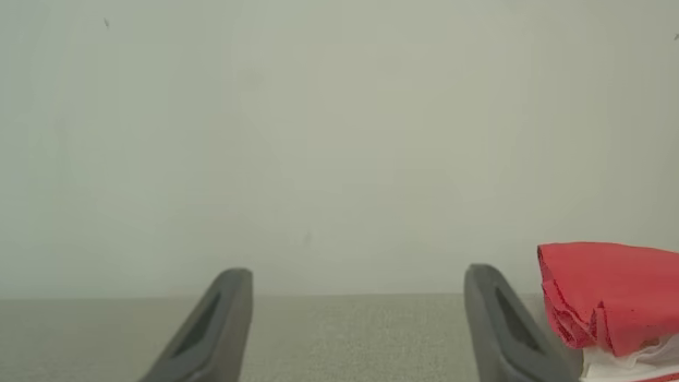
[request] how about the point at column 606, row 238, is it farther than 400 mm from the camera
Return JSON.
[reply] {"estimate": true}
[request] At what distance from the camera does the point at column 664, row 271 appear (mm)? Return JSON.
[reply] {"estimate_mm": 345}
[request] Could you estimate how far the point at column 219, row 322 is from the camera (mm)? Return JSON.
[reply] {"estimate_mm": 93}
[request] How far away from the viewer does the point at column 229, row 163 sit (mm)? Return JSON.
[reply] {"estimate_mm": 624}
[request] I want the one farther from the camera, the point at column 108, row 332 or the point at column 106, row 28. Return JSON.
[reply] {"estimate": "point at column 106, row 28"}
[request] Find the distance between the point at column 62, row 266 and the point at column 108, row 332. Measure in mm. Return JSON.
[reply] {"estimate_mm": 304}
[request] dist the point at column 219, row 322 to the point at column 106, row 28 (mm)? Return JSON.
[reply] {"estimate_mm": 595}
